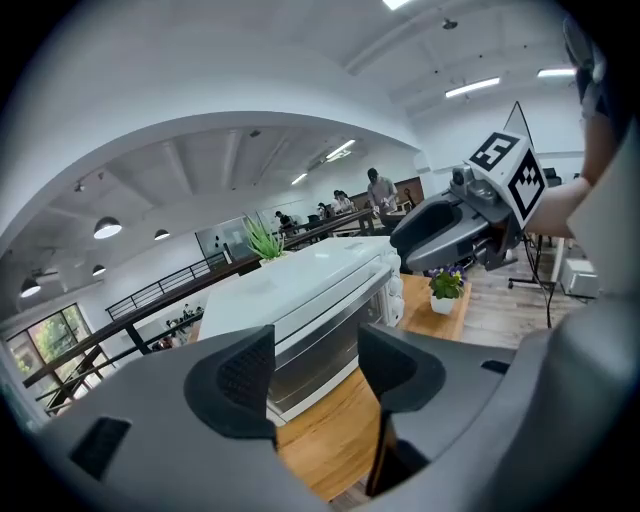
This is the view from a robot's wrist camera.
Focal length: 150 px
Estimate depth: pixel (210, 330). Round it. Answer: That's 0.17m.
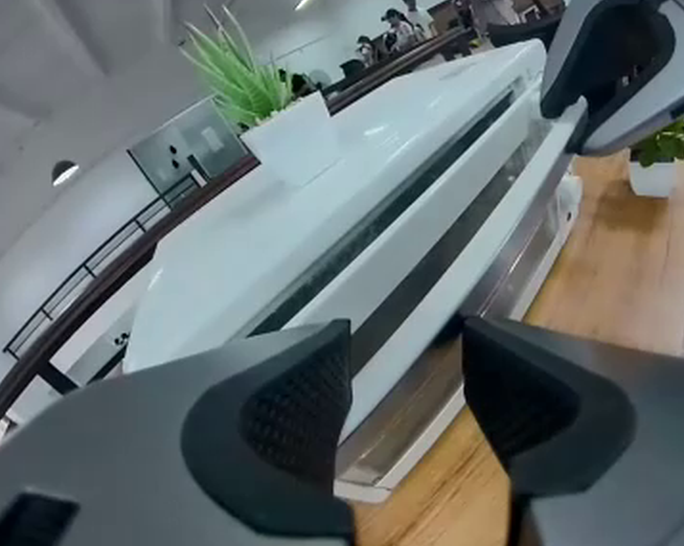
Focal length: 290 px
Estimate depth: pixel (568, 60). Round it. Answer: That's 0.10m.
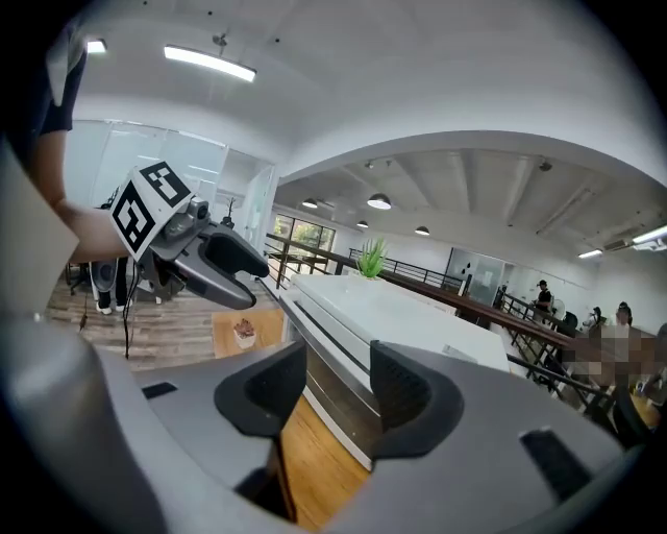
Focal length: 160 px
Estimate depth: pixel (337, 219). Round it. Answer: That's 5.77m.
